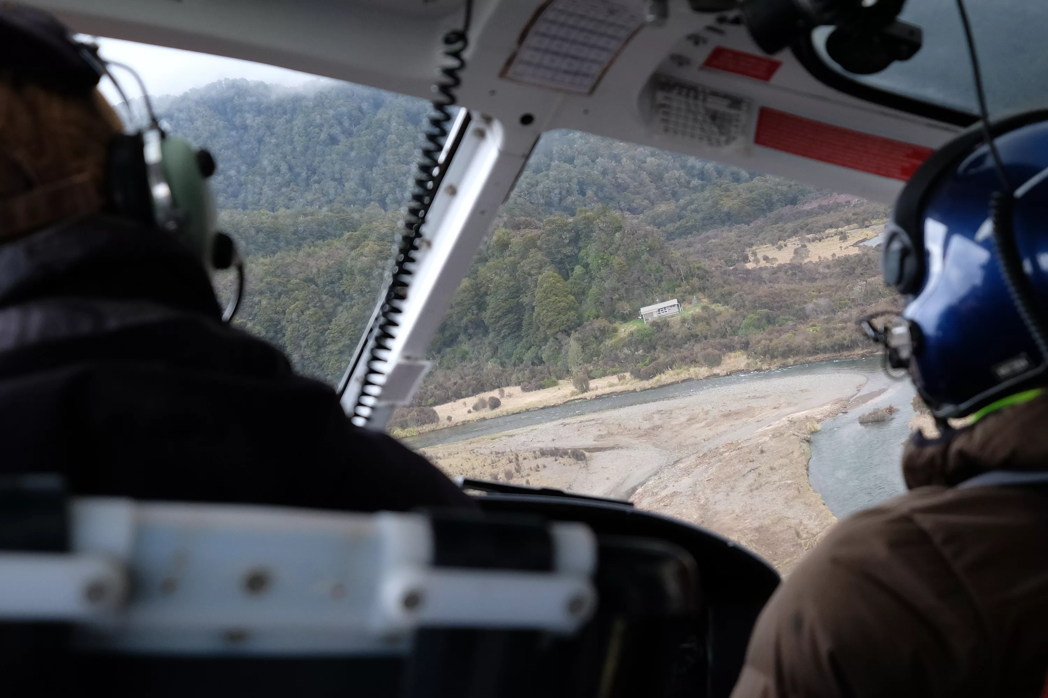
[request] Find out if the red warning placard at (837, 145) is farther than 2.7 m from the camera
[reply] nope
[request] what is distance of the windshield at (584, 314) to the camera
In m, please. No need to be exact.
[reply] 1.4
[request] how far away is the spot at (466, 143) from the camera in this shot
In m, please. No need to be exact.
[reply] 1.2
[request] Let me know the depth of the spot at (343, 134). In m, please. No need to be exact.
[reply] 1.2
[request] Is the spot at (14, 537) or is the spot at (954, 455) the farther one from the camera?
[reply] spot at (954, 455)
